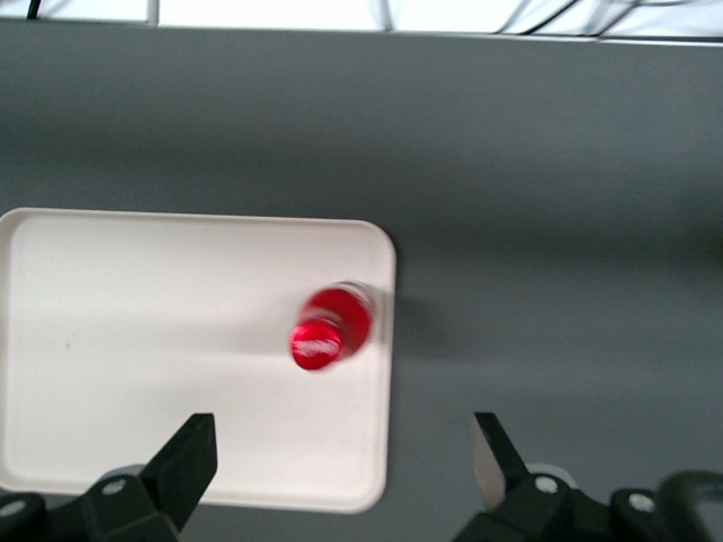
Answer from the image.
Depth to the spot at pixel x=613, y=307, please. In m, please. Depth: 0.400 metres.
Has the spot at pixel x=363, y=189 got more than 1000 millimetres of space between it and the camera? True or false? False
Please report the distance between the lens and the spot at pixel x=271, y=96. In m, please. The spot at pixel x=271, y=96 sits about 0.409 metres away.
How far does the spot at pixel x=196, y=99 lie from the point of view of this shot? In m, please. 0.410 metres or so.
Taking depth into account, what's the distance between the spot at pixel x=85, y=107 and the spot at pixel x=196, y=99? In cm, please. ~10.8 centimetres
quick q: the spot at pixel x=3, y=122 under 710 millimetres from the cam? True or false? True
